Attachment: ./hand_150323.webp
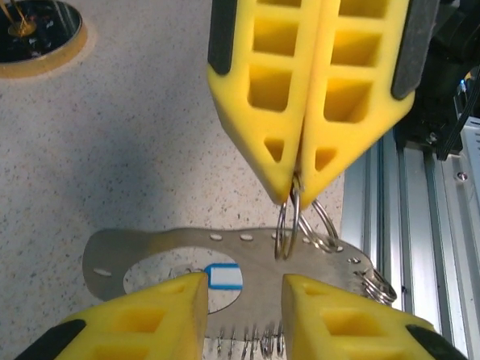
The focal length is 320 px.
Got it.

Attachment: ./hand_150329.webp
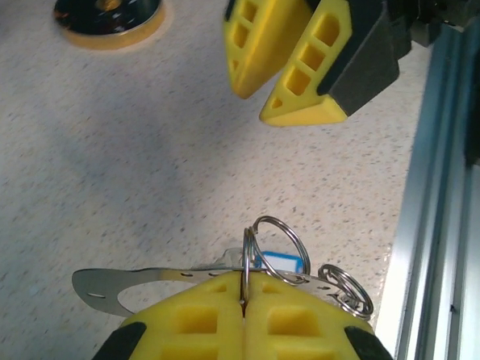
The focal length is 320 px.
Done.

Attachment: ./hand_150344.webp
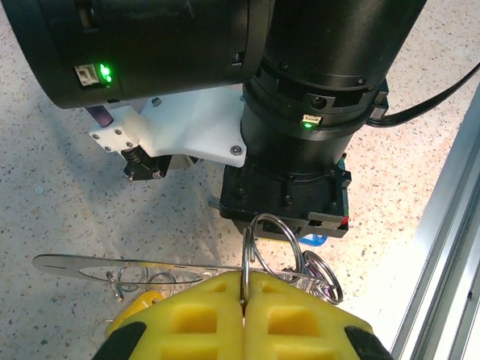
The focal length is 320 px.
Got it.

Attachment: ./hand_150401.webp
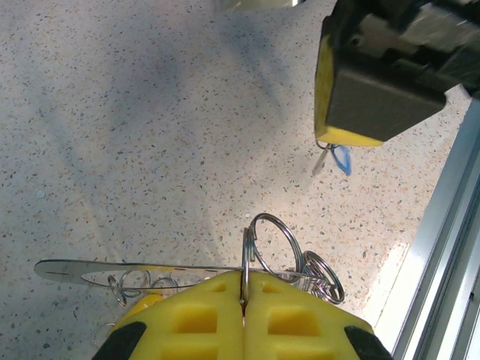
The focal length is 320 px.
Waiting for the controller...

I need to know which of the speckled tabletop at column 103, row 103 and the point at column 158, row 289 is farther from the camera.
The speckled tabletop at column 103, row 103
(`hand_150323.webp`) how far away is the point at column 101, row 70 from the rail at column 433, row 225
Around 430 millimetres
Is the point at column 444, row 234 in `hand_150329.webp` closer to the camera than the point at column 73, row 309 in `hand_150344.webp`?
Nope
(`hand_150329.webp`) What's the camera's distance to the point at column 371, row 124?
Around 363 millimetres
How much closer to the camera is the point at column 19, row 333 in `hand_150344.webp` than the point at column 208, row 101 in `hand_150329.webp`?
162 millimetres
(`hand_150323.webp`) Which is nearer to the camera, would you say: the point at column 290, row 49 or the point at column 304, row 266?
The point at column 290, row 49
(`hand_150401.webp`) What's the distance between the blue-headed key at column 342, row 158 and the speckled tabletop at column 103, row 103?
Around 234 millimetres
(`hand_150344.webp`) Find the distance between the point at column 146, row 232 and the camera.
Around 252 millimetres
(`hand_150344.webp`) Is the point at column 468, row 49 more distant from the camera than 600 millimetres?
Nope
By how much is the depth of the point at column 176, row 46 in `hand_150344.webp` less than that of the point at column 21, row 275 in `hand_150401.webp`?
157 millimetres
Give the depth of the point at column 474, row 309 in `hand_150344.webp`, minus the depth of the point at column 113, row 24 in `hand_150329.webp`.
-176 millimetres
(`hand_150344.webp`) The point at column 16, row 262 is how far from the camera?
Around 237 millimetres
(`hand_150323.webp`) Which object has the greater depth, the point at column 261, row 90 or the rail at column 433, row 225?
The rail at column 433, row 225
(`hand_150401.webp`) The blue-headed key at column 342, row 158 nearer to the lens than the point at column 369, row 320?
Nope
